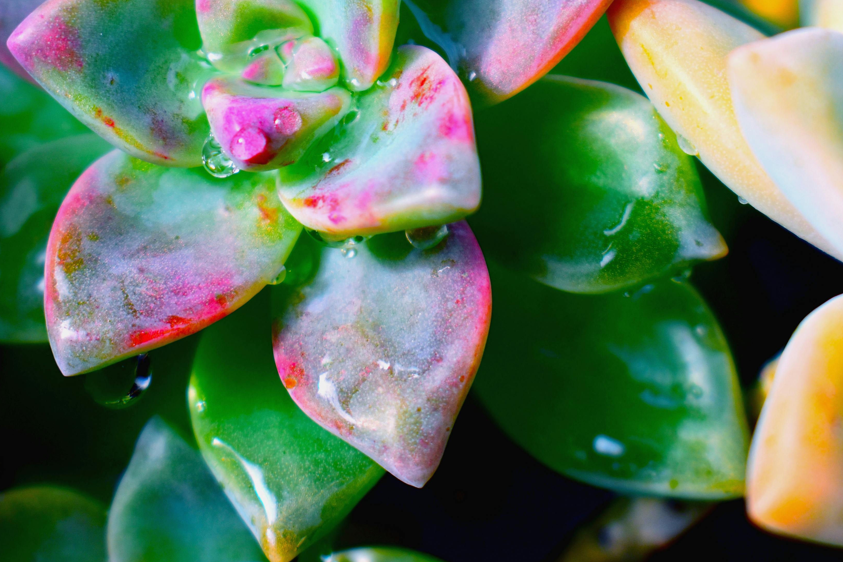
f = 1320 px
Set the gripper width for the green succulent leaf @ column 618, row 385: how wide is it? Give it in m.
Answer: 0.019
